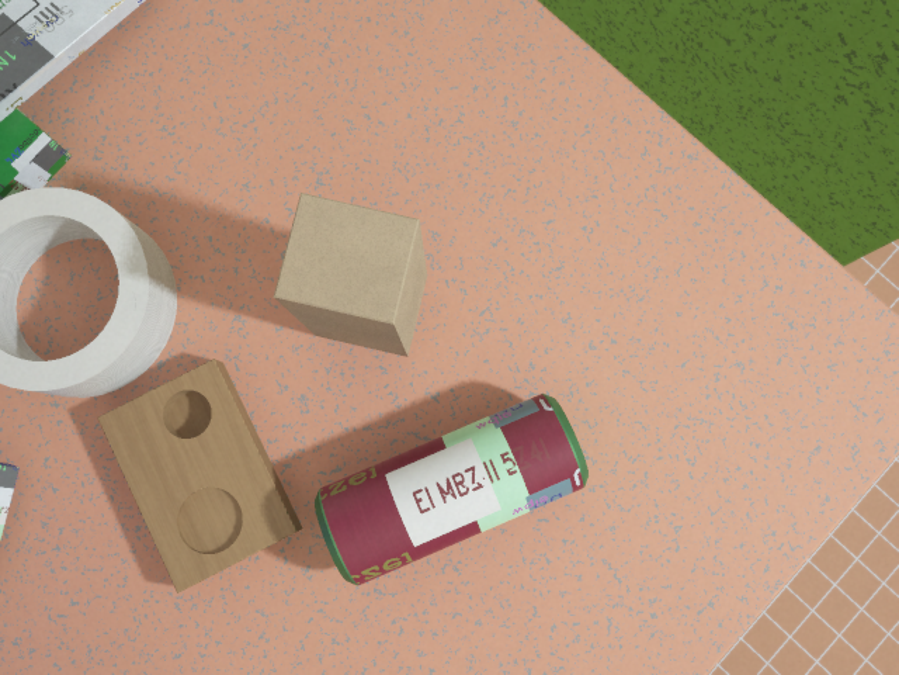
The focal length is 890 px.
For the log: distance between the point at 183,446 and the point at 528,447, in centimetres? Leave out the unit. 18.3
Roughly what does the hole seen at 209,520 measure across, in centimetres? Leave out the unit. 3.4
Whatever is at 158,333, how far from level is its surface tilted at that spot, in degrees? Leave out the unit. 90
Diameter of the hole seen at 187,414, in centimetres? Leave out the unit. 2.6
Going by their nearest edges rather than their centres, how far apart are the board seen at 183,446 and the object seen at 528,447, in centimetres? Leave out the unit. 1.6
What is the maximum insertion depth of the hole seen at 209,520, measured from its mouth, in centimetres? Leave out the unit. 0.4
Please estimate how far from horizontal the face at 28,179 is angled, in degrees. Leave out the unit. 90
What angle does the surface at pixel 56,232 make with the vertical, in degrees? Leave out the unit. 0
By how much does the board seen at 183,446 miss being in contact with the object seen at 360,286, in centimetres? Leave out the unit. 5.3
